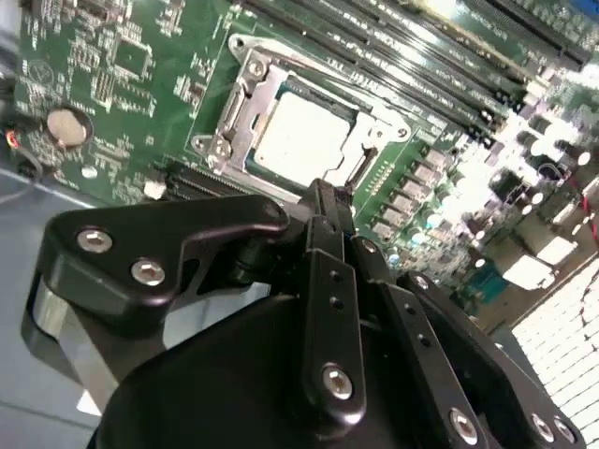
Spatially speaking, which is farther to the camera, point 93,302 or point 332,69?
point 332,69

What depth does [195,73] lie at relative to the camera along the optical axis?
0.184m

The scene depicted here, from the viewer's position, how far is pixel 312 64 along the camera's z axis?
0.586ft

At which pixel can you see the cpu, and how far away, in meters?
[299,140], 0.193 meters

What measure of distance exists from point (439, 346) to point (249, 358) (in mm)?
45

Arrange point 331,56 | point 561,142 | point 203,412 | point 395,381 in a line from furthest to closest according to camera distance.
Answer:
1. point 561,142
2. point 331,56
3. point 395,381
4. point 203,412

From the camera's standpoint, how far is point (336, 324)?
0.252 ft

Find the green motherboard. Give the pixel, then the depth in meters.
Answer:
(111,84), 0.188 meters

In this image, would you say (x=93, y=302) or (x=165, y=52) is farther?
(x=165, y=52)

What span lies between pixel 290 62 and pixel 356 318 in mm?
138

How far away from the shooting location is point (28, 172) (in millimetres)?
208

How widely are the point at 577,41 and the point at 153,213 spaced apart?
0.203 meters

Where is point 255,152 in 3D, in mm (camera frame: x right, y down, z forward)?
(-23, -38, 199)

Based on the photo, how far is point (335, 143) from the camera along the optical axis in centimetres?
19.4

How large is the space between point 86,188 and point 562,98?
26.8cm

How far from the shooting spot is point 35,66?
0.185m

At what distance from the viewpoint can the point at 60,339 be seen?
0.236 ft

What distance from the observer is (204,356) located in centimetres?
6.5

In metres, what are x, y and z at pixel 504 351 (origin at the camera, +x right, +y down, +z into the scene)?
(0.124, 0.077, 0.220)
